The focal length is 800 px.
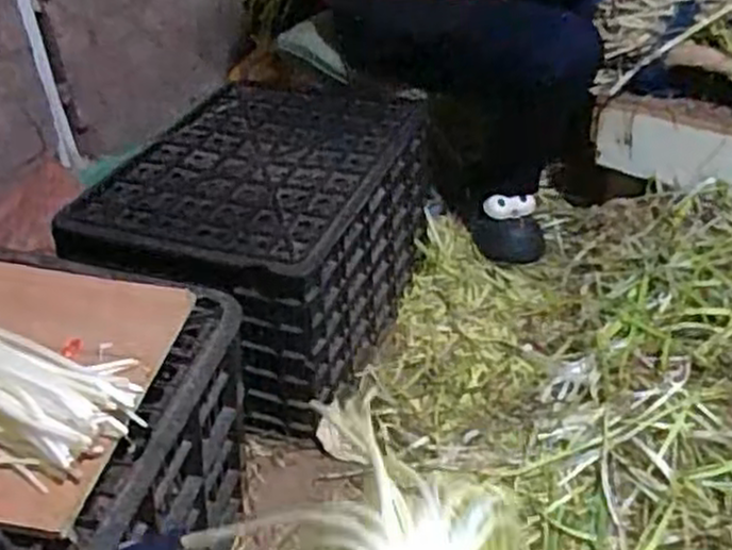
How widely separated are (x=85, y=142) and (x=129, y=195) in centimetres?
69.5

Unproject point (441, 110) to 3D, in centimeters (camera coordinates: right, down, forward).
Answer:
(13.9, -30.4, 148.0)

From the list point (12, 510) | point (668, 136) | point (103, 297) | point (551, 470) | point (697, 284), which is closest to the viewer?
point (12, 510)

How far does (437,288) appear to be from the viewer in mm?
1286

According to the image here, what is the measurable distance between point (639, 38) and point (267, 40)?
0.884 meters

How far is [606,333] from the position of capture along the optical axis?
3.475ft

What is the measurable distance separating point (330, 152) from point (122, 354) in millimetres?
498

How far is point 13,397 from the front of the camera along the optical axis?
61.8 centimetres

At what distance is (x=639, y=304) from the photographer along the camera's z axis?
106.7cm

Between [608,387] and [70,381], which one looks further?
[608,387]

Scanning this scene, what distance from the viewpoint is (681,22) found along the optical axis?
4.112 feet

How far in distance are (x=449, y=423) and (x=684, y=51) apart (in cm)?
67.1

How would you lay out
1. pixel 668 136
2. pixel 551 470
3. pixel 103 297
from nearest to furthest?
pixel 103 297
pixel 551 470
pixel 668 136

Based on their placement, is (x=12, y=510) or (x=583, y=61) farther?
(x=583, y=61)

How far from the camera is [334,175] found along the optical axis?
106.5 cm

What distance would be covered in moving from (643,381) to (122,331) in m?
0.627

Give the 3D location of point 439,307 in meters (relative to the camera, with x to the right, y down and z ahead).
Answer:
(0.115, 0.051, 1.249)

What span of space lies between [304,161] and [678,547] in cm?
66.3

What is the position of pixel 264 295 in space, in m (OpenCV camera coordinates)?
(-0.115, 0.023, 0.905)

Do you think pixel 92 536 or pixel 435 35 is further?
pixel 435 35

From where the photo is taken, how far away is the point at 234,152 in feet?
3.666

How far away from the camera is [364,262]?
1.070 metres

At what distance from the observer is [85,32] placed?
62.34 inches
